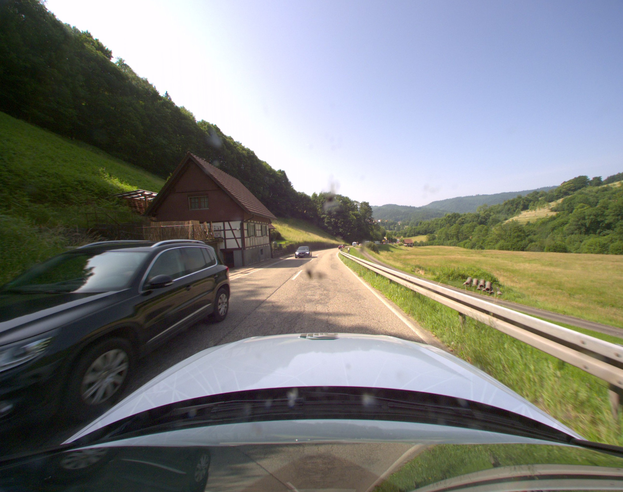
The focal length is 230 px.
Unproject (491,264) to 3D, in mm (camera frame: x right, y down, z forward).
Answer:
(54118, 6115, 71902)

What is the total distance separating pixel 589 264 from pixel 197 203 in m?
97.8

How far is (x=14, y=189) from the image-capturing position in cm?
1208

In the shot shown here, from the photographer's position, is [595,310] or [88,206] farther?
[595,310]

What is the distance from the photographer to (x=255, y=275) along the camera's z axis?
12132 millimetres

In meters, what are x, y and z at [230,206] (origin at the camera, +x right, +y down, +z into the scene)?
(-6.43, -2.79, 17.49)

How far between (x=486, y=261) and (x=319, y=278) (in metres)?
89.5

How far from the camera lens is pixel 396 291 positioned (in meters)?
6.68

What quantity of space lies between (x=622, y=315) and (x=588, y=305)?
348 cm

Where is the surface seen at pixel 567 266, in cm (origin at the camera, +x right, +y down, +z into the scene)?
(7198, 610, 6667)

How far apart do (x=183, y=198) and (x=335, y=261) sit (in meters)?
13.6

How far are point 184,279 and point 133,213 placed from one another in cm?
1918

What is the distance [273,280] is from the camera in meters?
10.4

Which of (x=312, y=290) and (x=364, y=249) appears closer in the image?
(x=312, y=290)

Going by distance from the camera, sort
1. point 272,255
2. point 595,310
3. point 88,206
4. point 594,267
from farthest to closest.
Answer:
point 594,267 → point 595,310 → point 272,255 → point 88,206

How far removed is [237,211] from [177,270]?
14315 millimetres

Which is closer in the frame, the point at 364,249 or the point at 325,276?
the point at 325,276

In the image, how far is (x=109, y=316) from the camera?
99.9 inches

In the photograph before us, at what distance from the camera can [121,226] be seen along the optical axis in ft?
52.9

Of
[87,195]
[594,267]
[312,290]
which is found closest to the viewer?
[312,290]

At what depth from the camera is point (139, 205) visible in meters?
19.2

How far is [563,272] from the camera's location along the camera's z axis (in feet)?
174

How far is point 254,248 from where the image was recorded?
1990 centimetres
